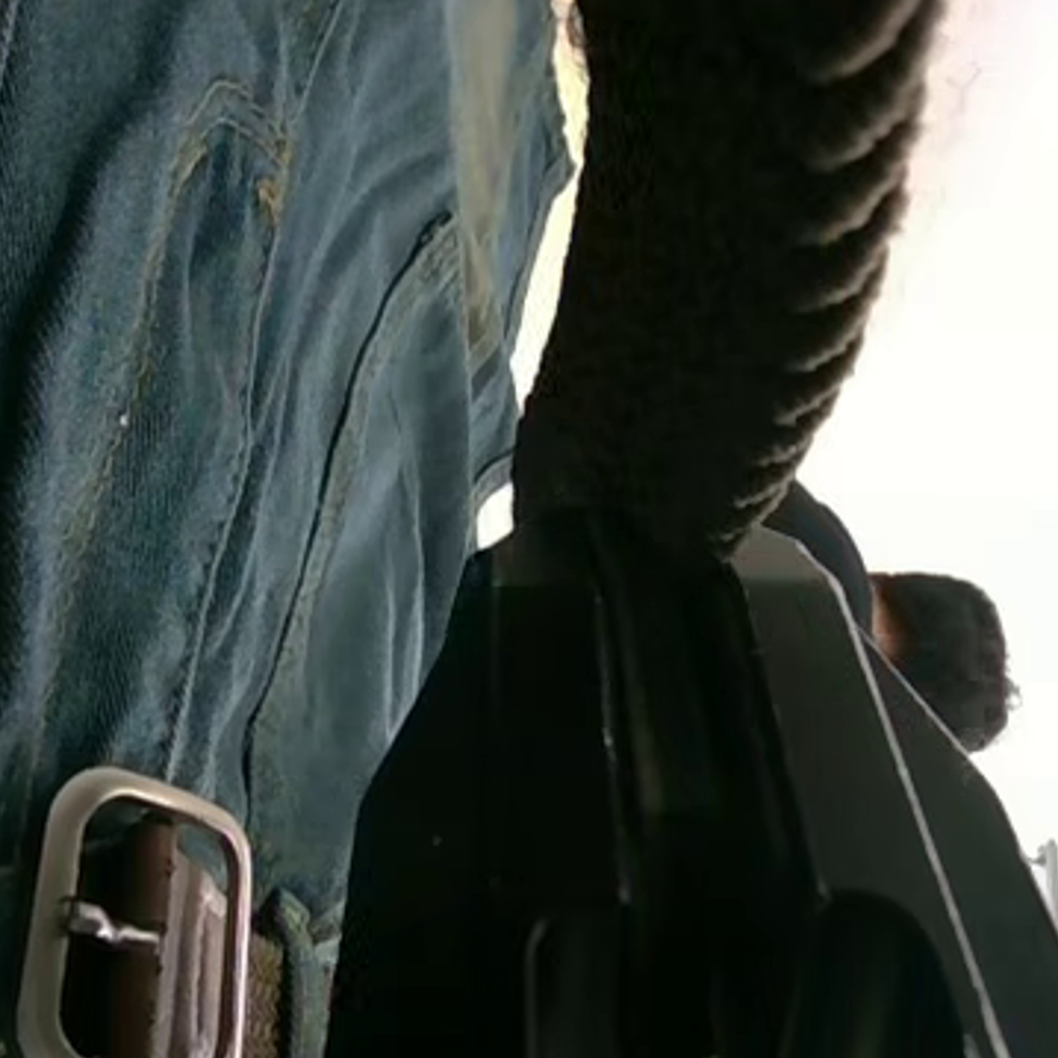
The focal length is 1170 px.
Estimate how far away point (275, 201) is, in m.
0.195
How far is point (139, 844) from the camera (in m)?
0.155
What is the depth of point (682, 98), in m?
0.062
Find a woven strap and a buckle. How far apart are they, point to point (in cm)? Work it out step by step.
Woven strap: pixel (738, 219), depth ≈ 6.3 cm
Buckle: pixel (139, 938), depth ≈ 15.0 cm
Difference across the image ≈ 9.4 cm
Depth difference = 15.0 − 6.3 = 8.7 cm
Straight-line distance = √(difference across the image² + depth difference²) = √(9.4² + 8.7²) = 12.8 cm
